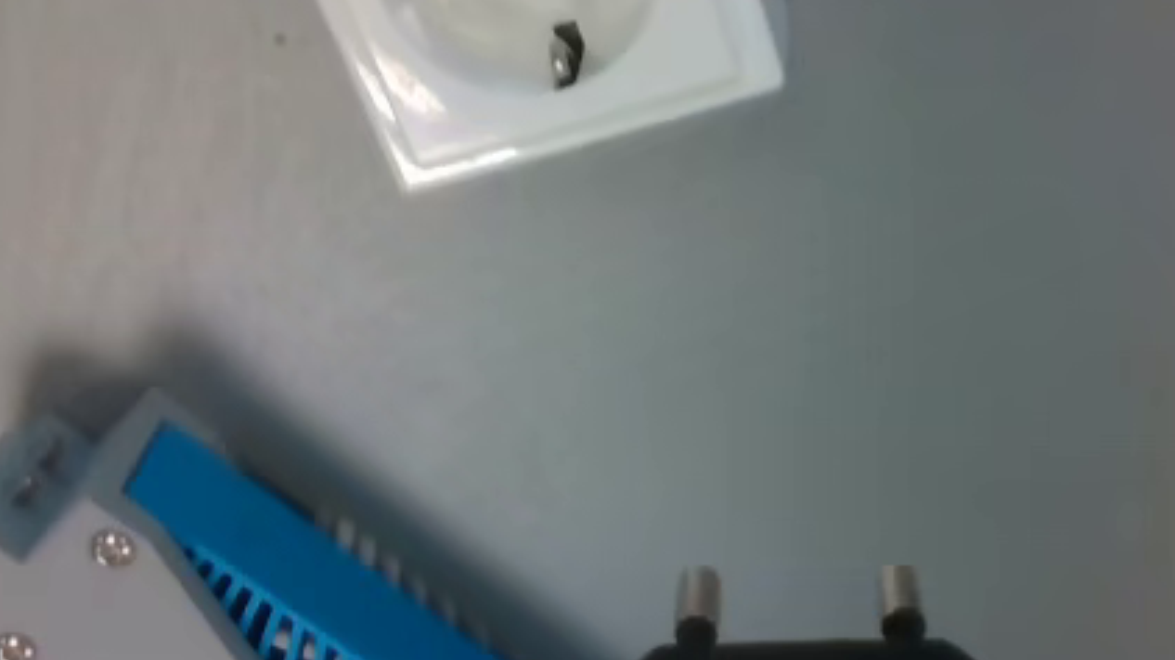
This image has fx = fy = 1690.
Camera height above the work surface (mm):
288
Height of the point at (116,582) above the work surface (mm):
42
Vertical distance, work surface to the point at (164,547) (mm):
39
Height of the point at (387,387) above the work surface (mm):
0
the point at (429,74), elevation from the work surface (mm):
51
